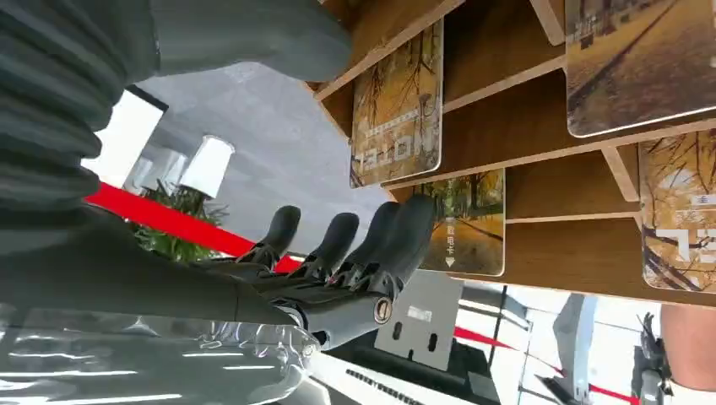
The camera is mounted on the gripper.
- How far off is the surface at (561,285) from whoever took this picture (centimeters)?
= 13.4
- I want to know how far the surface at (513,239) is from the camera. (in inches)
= 6.2
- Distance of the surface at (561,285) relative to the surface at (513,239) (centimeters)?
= 2.9
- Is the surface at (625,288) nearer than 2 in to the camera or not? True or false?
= false
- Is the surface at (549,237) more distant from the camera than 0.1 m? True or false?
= true
